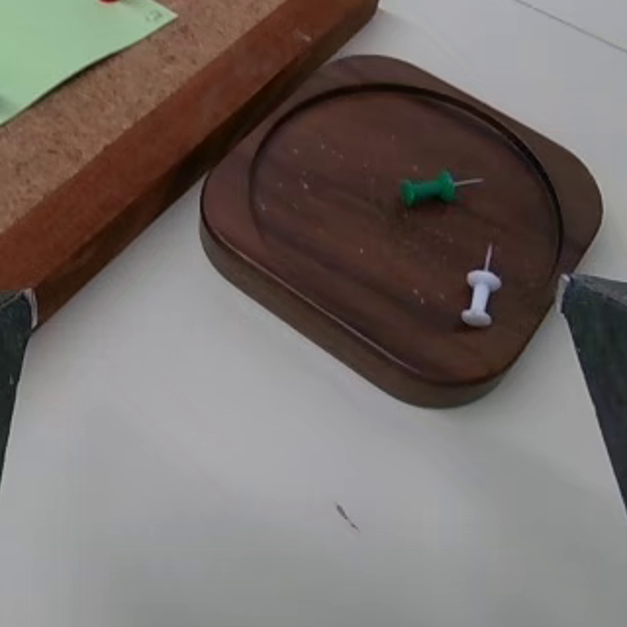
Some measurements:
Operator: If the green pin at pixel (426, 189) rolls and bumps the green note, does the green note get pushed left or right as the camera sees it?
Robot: left
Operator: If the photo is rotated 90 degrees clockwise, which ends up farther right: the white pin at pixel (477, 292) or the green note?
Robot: the green note
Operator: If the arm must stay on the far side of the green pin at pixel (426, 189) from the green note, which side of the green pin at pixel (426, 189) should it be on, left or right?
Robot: right
